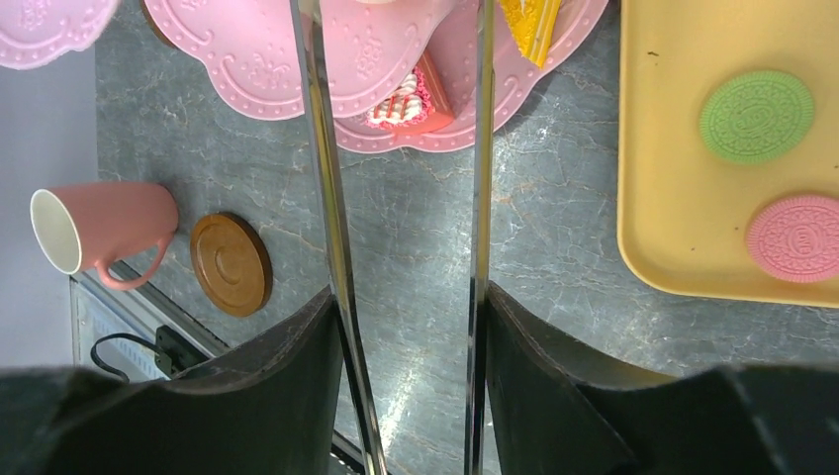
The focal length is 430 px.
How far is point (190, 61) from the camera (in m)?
0.395
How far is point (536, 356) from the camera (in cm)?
8.2
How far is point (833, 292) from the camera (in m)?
0.212
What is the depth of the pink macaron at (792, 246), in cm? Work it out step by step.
True span: about 4.3 cm
Opposite edges: (792, 198), (792, 281)
Span in the image = 281 - 198 = 83 px
Distance from the camera = focal length * true span / span in the image = 430 * 4.3 / 83 = 22.3 cm
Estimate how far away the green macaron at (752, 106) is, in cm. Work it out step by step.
True span: about 4.4 cm
Opposite edges: (742, 74), (770, 159)
Span in the image = sqrt((770 - 742)^2 + (159 - 74)^2) = 89 px
Distance from the camera = focal length * true span / span in the image = 430 * 4.4 / 89 = 21.3 cm
